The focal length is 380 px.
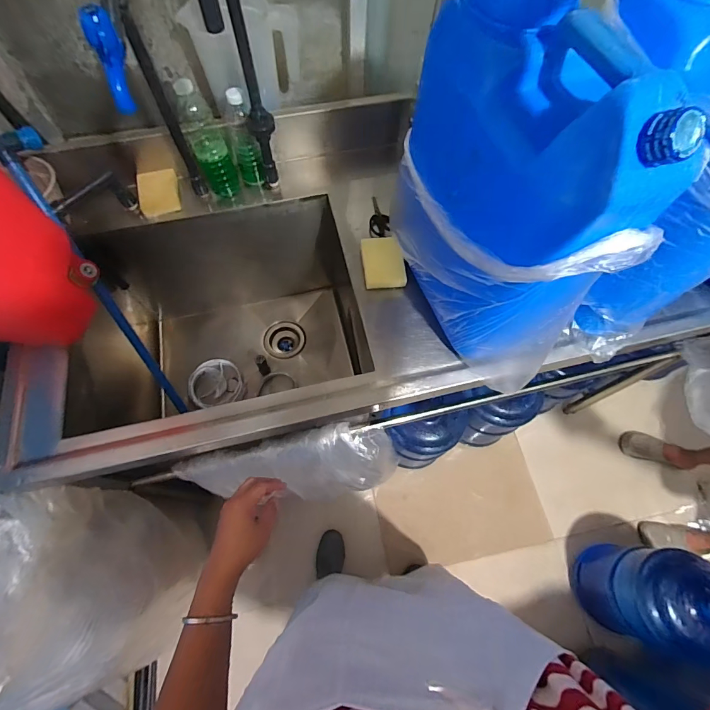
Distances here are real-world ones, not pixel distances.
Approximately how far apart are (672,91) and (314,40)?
29.13 inches

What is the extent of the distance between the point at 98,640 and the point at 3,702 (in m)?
0.128

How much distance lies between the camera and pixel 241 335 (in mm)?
1148

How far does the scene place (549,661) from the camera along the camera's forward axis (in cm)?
24.0

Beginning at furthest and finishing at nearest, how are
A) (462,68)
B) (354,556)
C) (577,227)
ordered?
(354,556), (462,68), (577,227)

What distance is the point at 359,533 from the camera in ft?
4.465

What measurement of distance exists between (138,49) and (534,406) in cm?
122.7

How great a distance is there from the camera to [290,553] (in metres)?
1.647

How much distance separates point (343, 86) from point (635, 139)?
30.05 inches

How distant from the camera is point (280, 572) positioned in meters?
1.642

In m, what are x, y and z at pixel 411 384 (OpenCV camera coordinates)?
(0.099, 0.053, 0.658)

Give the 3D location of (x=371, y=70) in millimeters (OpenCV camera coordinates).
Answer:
(34, -609, 815)

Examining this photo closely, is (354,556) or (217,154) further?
(354,556)

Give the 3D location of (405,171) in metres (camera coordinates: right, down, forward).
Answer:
(0.075, -0.273, 0.564)

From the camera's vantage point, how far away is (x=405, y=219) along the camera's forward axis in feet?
1.962

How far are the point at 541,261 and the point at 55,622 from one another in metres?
0.900

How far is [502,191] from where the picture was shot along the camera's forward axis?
407mm

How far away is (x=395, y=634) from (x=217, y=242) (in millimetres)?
1081

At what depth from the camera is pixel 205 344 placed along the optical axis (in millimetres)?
1117

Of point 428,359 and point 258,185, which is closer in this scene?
point 428,359

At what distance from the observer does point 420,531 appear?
146.4 cm

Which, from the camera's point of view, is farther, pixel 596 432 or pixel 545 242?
pixel 596 432

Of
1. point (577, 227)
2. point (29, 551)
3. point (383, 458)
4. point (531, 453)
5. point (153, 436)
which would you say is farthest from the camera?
point (531, 453)
